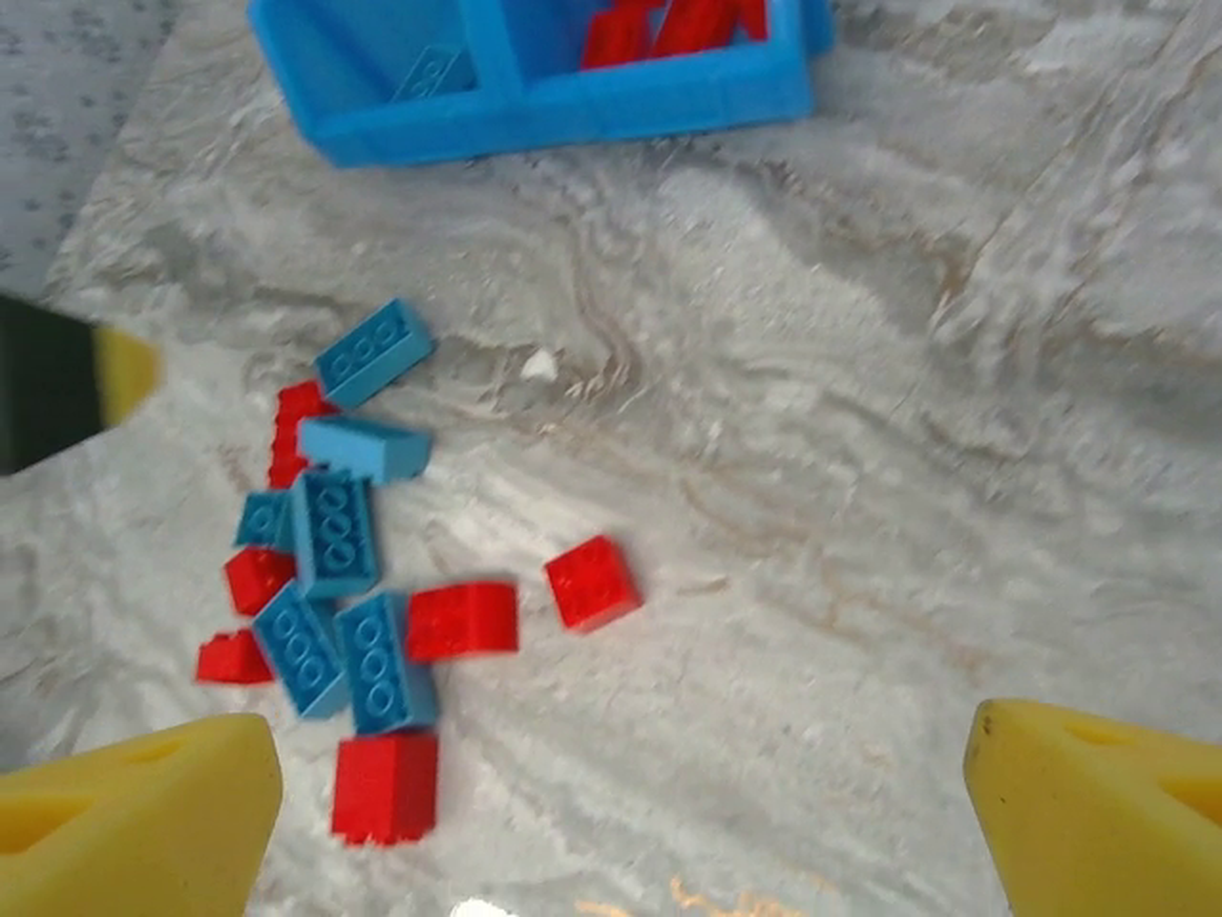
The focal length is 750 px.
- need width of the small red brick
A. 3 centimeters
B. 6 centimeters
- A
- Between the small red brick at (592, 581) and the bin at (554, 115), what's the distance?
A. 45 centimeters
B. 158 centimeters
C. 84 centimeters
D. 24 centimeters
- D
- Which has the lower depth value, the bin or the small red brick?
A. the bin
B. the small red brick
- B
